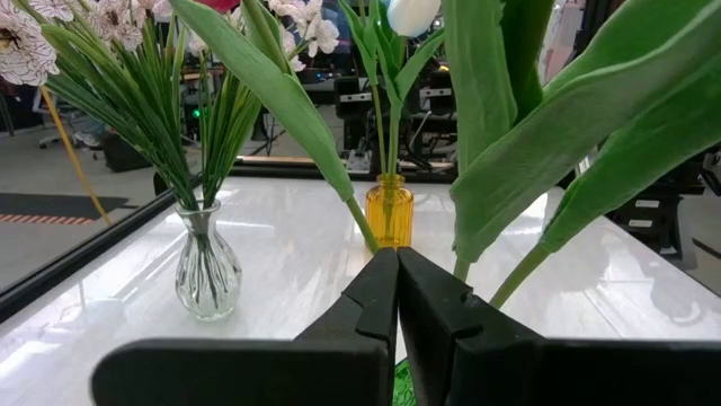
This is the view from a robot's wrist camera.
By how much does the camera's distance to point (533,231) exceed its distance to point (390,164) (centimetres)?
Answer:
10.1
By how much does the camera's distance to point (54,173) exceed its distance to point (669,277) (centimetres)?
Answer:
290.4
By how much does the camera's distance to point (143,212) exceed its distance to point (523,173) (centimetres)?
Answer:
47.1
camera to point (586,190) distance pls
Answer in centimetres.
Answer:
8.9
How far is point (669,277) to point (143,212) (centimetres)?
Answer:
71.3
